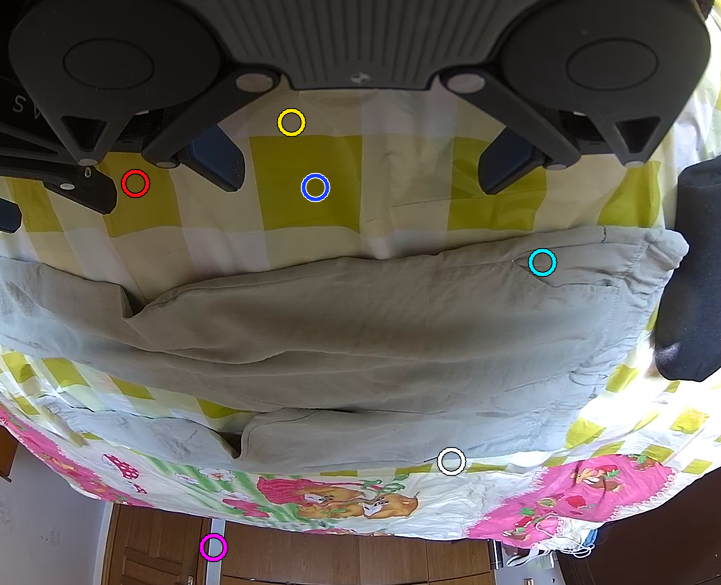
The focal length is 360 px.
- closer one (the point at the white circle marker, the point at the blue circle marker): The point at the blue circle marker.
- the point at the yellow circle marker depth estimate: 0.156 metres.
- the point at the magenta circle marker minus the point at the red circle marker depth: 1.922 metres.
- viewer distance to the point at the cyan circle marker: 0.211 metres.
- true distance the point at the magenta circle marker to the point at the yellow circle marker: 3.038 metres.
